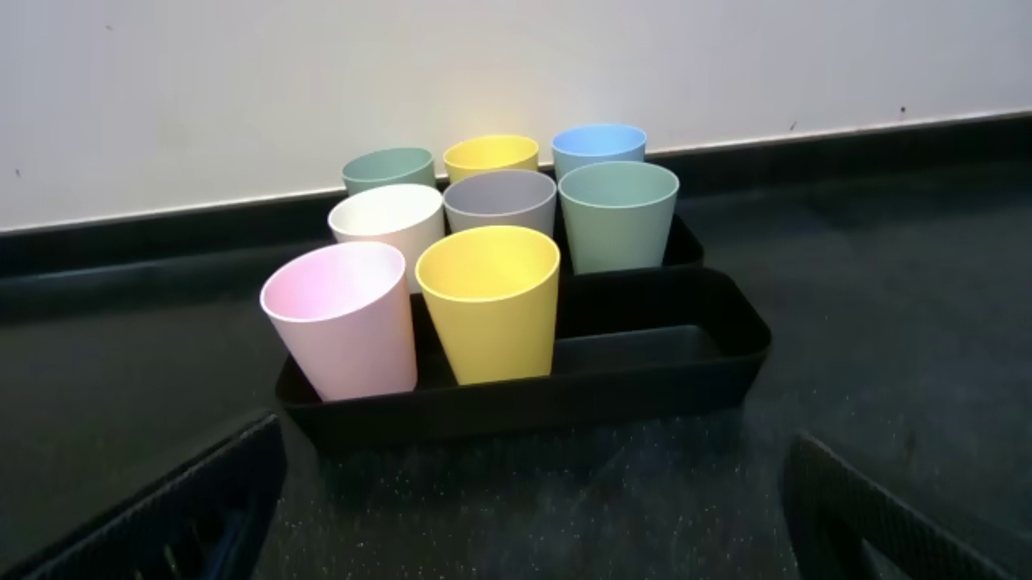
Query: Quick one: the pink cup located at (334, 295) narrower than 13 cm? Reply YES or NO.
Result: YES
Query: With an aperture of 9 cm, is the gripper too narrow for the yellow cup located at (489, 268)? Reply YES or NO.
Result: NO
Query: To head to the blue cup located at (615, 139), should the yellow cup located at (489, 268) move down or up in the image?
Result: up
